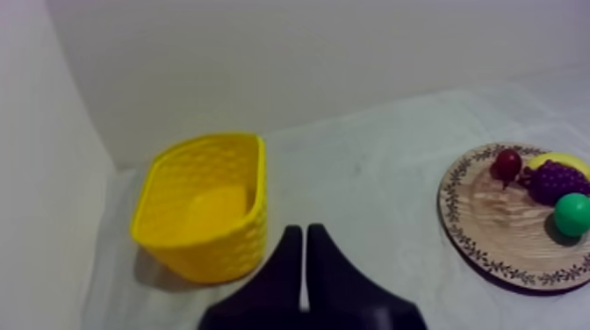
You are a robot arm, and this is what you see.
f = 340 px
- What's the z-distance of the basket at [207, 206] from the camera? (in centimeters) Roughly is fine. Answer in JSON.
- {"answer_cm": 60}
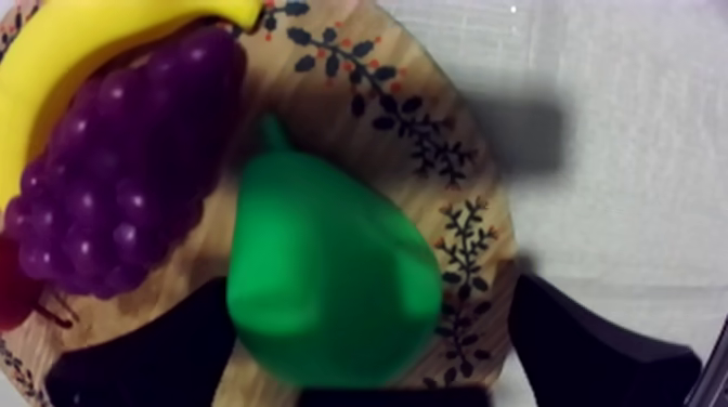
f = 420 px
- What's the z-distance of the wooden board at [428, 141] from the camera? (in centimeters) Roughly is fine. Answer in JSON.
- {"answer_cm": 15}
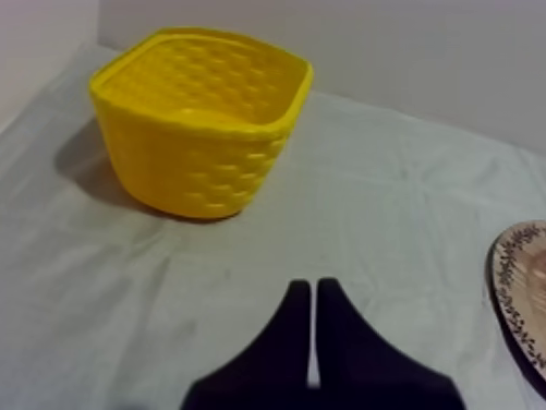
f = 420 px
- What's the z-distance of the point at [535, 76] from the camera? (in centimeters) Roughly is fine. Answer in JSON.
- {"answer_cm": 62}
